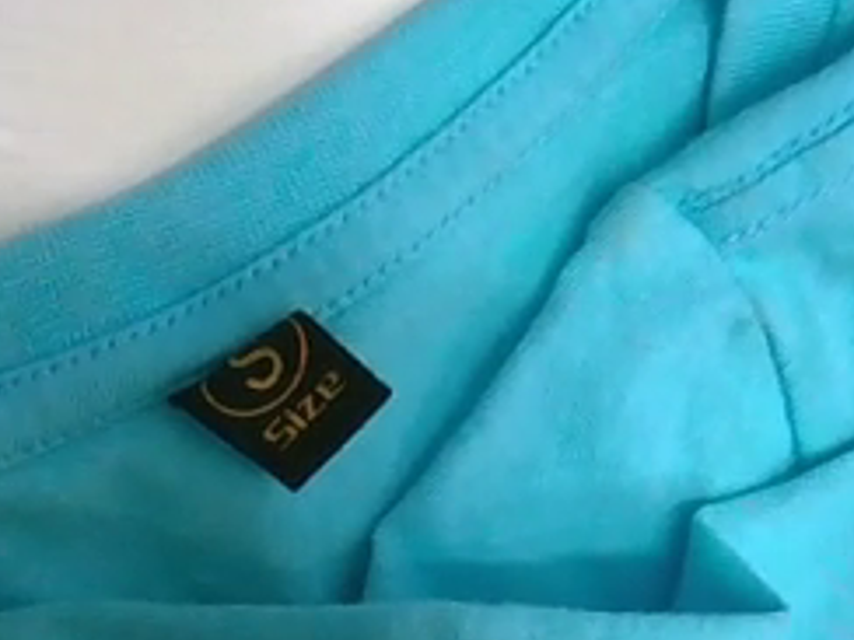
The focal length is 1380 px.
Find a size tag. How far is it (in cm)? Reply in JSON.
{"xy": [285, 396], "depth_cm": 15.4}
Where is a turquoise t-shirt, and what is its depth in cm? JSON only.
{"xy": [698, 222], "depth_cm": 16.7}
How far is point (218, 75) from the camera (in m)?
0.149
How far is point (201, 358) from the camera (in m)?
0.152
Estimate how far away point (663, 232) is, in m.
0.164
